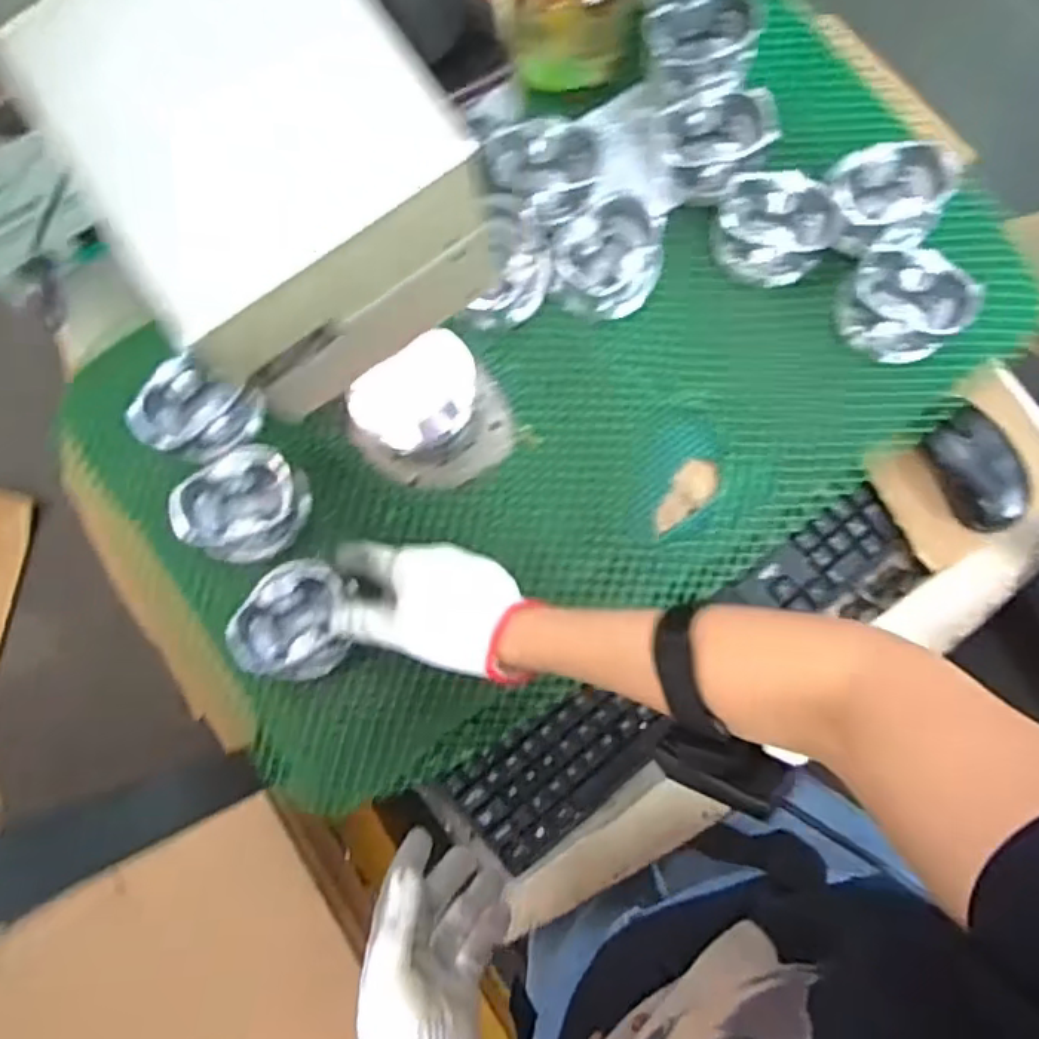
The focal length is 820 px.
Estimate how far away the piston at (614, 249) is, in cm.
61.6
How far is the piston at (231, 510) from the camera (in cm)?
60.3
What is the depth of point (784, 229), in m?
0.588
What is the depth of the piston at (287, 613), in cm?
58.7
